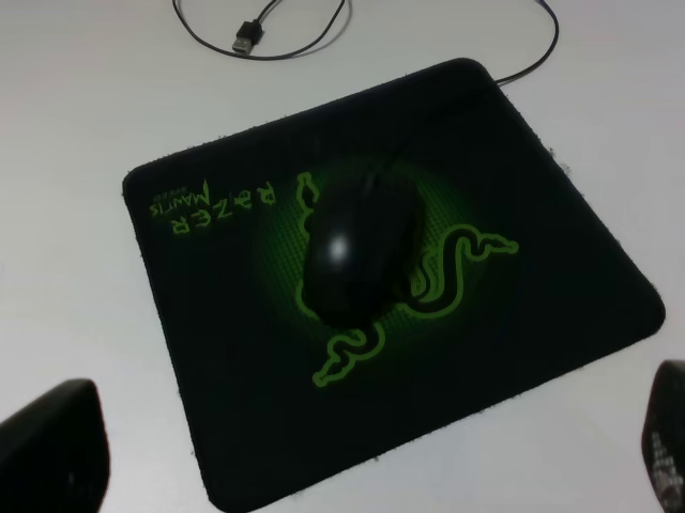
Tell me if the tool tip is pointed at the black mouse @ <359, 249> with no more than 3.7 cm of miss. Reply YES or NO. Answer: NO
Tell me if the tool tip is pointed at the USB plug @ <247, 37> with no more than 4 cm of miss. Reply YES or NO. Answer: NO
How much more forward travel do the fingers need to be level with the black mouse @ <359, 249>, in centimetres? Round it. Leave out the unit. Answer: 24
